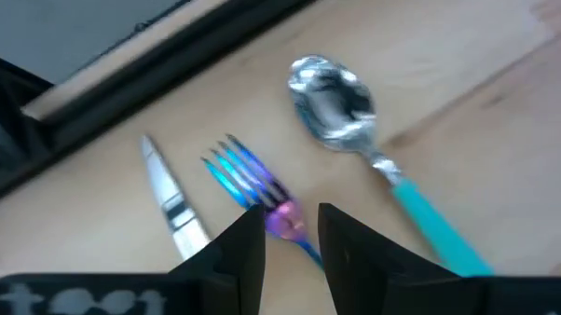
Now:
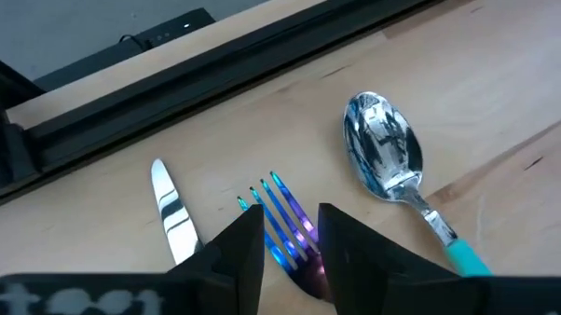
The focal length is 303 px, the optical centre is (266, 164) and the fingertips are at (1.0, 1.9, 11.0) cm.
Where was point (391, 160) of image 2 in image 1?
[342, 115]
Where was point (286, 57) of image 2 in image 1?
[252, 24]
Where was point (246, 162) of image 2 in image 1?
[215, 126]
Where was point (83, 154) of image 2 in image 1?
[86, 133]
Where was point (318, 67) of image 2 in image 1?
[282, 30]
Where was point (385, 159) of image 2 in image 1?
[336, 115]
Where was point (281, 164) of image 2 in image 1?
[244, 125]
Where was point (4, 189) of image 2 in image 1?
[23, 169]
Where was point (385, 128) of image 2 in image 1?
[333, 86]
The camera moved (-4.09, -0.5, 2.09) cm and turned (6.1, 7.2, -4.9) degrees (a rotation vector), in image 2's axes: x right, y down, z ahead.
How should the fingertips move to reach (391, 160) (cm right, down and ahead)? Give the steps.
Same point in image 1: (342, 115)
Lens distortion: small
With the camera's turn undone = (342, 115) rotated by (-6.1, -7.2, 4.9) degrees = (304, 153)
Shift in x = 304 - 391 = -87 px
Pixels from centre = 304 - 266 = 38 px
Depth = (focal length · move right - pixels from centre · move ahead) / shift = (303 · (-4.09) - 38 · 2.09) / (-87) = (-1239.27 - 79.42) / (-87) = -1318.69 / (-87) = 15.2 cm
Right of the camera = (x - centre x) · depth / focal length = (391 - 266) · 15.2 / 303 = 6.3 cm
Down from the camera = (y - centre y) · depth / focal length = (160 - 164) · 15.2 / 303 = -0.2 cm
From the fingertips = (right, down, depth) - fingertips = (6.3, -0.2, 15.2) - (1.0, 1.9, 11.0) = (5.3, -2.1, 4.2) cm
Between the fingers? no
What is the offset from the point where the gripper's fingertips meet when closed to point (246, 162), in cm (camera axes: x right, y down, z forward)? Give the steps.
Same point in image 1: (215, 126)
Lens distortion: small
With the camera's turn undone = (215, 126) rotated by (-6.1, -7.2, 4.9) degrees = (178, 152)
Shift in x = 178 - 246 = -68 px
Pixels from centre = 178 - 266 = -88 px
Depth = (focal length · move right - pixels from centre · move ahead) / shift = (303 · (-4.09) - (-88) · 2.09) / (-68) = (-1239.27 - (-183.92)) / (-68) = -1055.35 / (-68) = 15.5 cm
Right of the camera = (x - centre x) · depth / focal length = (246 - 266) · 15.5 / 303 = -1.0 cm
Down from the camera = (y - centre y) · depth / focal length = (162 - 164) · 15.5 / 303 = -0.1 cm
From the fingertips = (right, down, depth) - fingertips = (-1.0, -0.1, 15.5) - (1.0, 1.9, 11.0) = (-2.0, -2.0, 4.5) cm
Between the fingers? no
